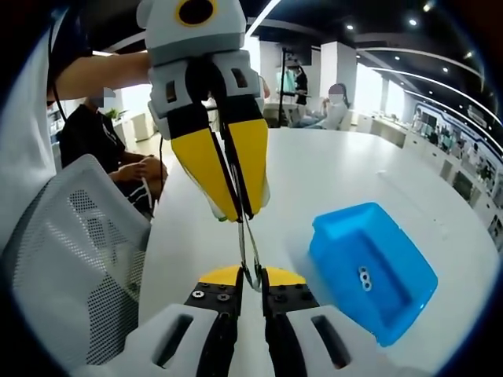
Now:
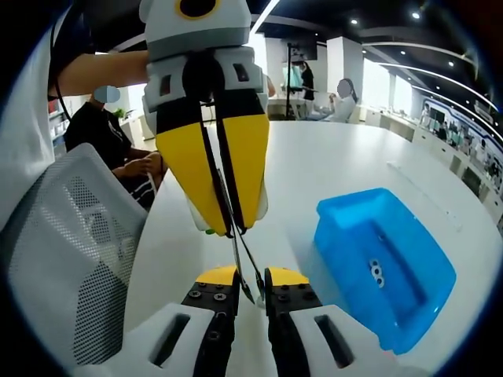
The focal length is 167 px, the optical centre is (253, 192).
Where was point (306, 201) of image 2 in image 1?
[301, 213]
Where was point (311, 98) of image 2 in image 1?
[304, 103]
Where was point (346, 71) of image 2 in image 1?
[340, 76]
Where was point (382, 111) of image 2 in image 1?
[374, 116]
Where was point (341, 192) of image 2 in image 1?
[333, 203]
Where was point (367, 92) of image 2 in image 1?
[359, 97]
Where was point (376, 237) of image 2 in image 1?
[364, 246]
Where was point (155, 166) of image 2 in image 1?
[150, 171]
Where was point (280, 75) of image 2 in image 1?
[273, 80]
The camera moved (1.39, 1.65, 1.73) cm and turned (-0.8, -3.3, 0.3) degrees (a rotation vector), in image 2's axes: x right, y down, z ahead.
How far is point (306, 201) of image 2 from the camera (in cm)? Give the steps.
In image 1: (301, 213)
Lens distortion: small
With the camera's turn undone = (301, 213) rotated by (0.8, 3.3, -0.3) degrees = (312, 211)
Parallax in y = 211 - 201 = 10 px
Pixels from centre = 211 - 192 = 19 px
Depth = (focal length · move down - pixels from centre · move ahead) / parallax = (167 · 1.65 - 19 · 1.73) / 10 = (275.55 - 32.87) / 10 = 242.68 / 10 = 24.3 cm
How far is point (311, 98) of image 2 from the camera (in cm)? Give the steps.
In image 1: (304, 103)
Lens distortion: too large to triangulate
Estimated depth ≈ 212.2 cm
